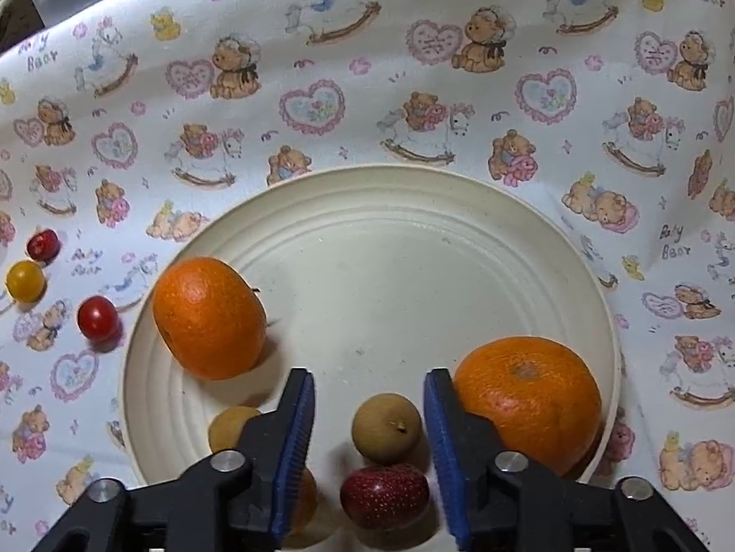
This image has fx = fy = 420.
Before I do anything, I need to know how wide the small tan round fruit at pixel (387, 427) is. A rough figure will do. It's about 2 centimetres across.
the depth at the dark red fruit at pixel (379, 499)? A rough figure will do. Depth: 11 centimetres.
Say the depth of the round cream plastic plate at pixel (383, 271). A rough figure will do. The camera is 20 centimetres from the round cream plastic plate at pixel (383, 271).
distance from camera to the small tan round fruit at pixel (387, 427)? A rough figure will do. Approximately 13 centimetres.
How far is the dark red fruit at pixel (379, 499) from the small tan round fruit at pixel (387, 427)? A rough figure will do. Roughly 2 centimetres in a straight line.
